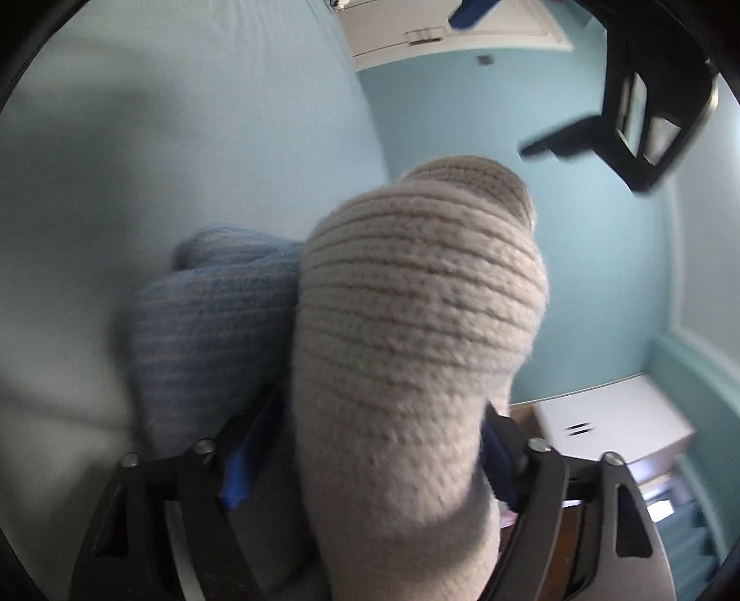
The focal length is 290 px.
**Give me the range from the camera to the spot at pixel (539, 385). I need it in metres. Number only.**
1.92

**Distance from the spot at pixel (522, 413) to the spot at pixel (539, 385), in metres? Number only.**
0.26

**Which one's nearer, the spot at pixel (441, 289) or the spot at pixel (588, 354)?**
spot at pixel (441, 289)

